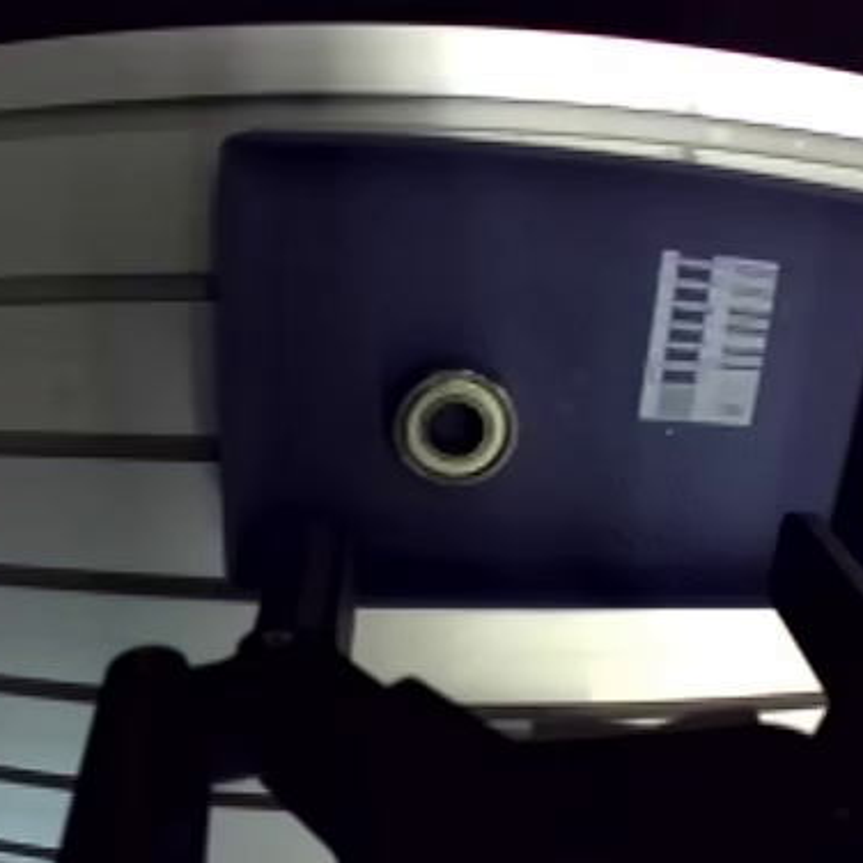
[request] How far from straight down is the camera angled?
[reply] 22°
